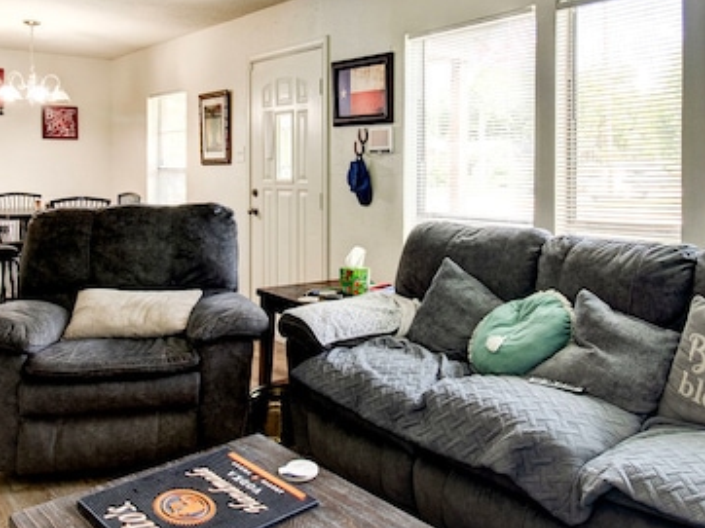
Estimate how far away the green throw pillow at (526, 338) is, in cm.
226.2
